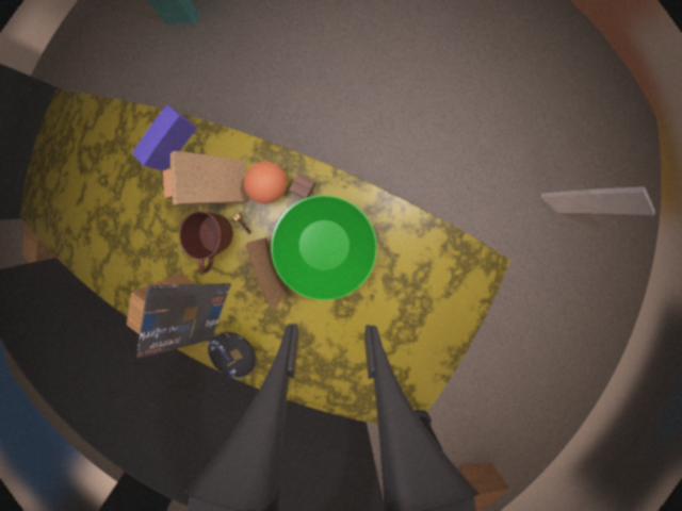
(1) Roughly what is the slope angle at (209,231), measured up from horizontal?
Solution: 0°
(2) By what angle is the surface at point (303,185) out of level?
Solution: 1°
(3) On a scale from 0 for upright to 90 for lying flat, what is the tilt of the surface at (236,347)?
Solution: 90°
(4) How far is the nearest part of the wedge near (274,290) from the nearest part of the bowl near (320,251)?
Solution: 0.012 m
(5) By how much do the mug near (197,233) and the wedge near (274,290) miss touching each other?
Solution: 0.029 m
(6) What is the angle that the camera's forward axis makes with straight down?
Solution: 8°
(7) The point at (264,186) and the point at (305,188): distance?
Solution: 0.073 m
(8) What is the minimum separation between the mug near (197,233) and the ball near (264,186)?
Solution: 0.065 m
